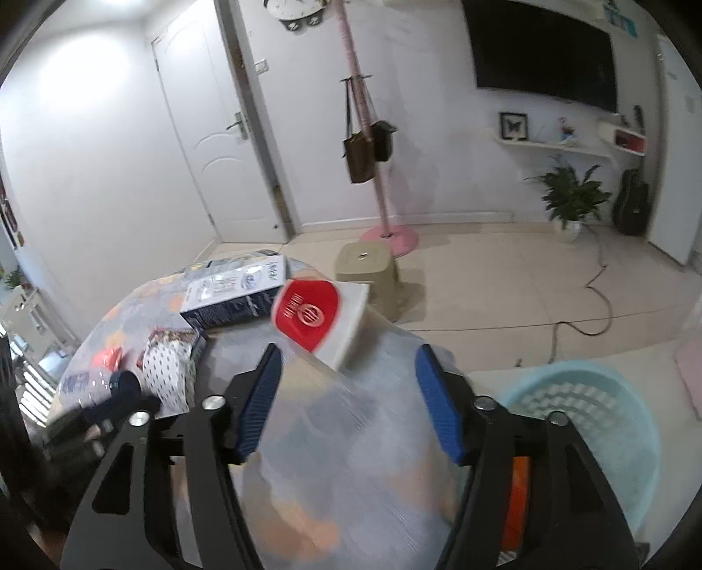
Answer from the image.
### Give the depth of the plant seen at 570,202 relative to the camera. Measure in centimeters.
The plant seen at 570,202 sits about 108 cm away.

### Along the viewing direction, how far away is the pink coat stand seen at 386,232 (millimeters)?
I'd say 1625 mm.

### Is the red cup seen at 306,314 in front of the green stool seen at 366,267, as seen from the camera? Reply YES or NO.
YES

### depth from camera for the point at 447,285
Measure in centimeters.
It's 128 cm away.

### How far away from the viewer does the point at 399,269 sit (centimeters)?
About 144 cm from the camera.

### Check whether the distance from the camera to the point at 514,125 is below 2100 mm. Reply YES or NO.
YES

